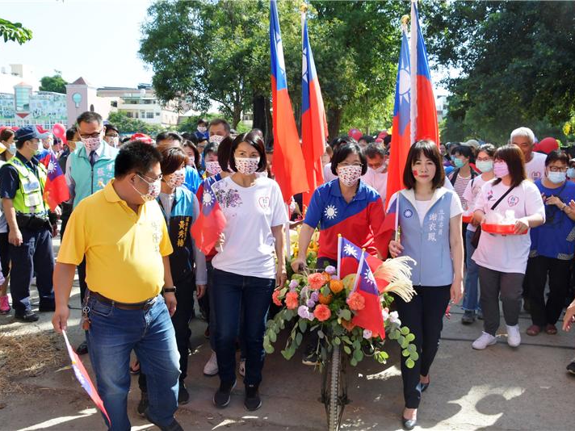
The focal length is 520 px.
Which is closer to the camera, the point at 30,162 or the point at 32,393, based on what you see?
the point at 32,393

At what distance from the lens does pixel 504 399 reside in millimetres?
4156

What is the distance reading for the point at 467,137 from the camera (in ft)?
171

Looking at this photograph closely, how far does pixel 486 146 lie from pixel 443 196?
245 centimetres

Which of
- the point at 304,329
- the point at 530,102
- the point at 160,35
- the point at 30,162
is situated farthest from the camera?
the point at 160,35

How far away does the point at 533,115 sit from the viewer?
16548mm

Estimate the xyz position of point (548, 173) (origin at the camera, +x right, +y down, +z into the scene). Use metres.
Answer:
(2.68, -0.43, 5.33)

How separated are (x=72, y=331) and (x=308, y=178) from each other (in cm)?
306

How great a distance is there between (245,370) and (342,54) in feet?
57.7

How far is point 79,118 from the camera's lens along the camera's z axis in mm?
5091

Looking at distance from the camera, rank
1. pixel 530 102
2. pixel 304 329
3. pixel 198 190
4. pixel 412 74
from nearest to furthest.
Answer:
1. pixel 304 329
2. pixel 198 190
3. pixel 412 74
4. pixel 530 102

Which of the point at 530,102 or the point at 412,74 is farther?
the point at 530,102

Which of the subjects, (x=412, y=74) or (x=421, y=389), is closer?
(x=421, y=389)

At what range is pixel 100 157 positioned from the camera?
4994 mm

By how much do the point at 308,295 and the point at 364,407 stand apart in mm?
1134

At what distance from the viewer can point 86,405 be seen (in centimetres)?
420

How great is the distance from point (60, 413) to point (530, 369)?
13.0ft

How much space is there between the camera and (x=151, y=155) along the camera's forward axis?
3125mm

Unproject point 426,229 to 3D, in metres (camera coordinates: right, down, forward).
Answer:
(1.03, 0.10, 3.86)

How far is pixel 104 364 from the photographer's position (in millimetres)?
3082

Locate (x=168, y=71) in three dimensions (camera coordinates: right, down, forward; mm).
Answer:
(-4523, -5476, 19925)

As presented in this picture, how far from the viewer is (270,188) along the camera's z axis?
13.3ft

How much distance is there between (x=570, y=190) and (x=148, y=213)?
13.9 ft
